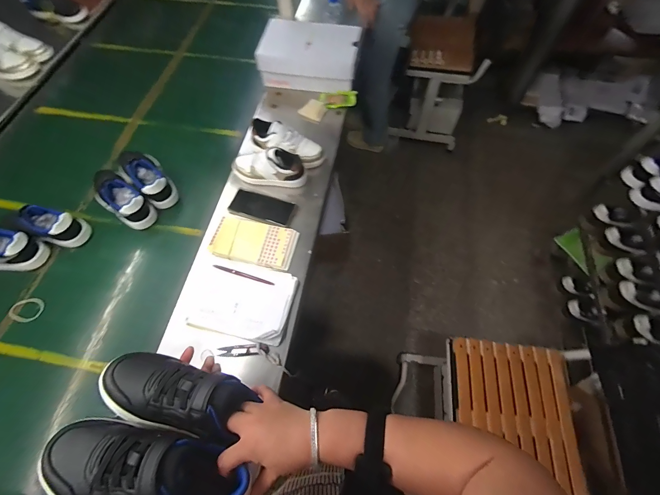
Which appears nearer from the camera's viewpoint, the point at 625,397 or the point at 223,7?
the point at 625,397

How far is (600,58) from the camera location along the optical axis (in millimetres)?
1703

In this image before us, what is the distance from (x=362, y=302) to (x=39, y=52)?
1.441 m

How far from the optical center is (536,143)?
1.783m

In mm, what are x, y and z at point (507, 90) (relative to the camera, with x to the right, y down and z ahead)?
(984, -871, 1740)

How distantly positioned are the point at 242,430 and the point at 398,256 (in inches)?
48.29

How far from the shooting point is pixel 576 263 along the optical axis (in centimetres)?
123.1

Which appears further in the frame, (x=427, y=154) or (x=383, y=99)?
(x=427, y=154)

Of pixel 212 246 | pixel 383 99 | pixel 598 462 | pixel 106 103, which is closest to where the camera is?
pixel 212 246

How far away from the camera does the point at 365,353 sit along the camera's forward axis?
1258mm

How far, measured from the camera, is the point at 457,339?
85.7 cm

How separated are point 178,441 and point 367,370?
0.990 m

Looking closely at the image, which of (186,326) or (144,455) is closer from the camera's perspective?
(144,455)

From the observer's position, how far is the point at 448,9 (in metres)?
1.717

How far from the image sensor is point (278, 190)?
82.1 centimetres

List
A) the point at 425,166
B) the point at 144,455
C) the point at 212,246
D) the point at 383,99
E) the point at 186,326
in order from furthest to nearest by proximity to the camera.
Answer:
the point at 425,166
the point at 383,99
the point at 212,246
the point at 186,326
the point at 144,455

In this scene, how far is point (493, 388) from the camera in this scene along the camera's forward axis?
0.803 meters

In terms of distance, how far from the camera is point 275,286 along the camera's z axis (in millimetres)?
692

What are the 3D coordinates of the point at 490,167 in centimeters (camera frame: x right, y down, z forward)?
(91.2, -45.7, 178.2)

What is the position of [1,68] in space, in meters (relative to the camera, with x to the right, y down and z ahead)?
(-1.044, -0.570, 0.995)

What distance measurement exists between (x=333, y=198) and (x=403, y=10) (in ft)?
2.455

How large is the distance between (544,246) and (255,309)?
1450mm

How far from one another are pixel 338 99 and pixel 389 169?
2.611 ft
